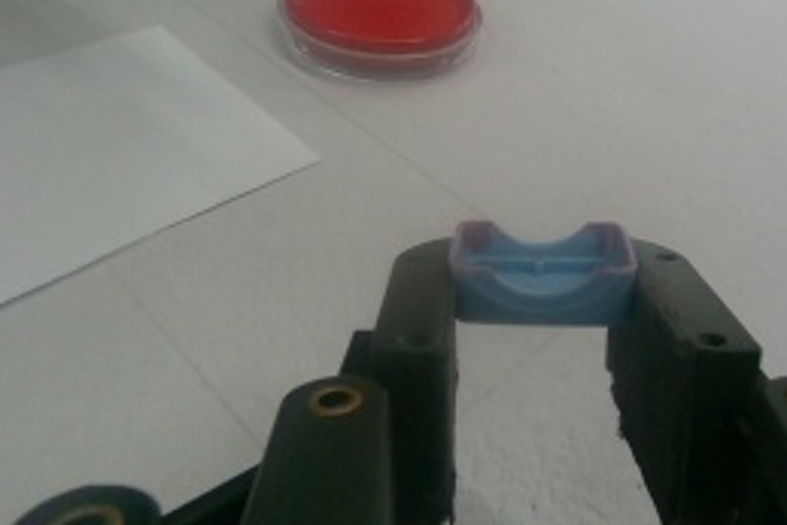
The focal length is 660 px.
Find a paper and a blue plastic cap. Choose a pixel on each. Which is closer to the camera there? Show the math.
Paper: pixel (10, 171), depth ~ 19.1 cm
Blue plastic cap: pixel (560, 280), depth ~ 8.1 cm
Comparison: 8.1 < 19.1
Answer: blue plastic cap
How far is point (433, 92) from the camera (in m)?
0.246
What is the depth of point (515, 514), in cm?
13.9
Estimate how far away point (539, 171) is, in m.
0.221
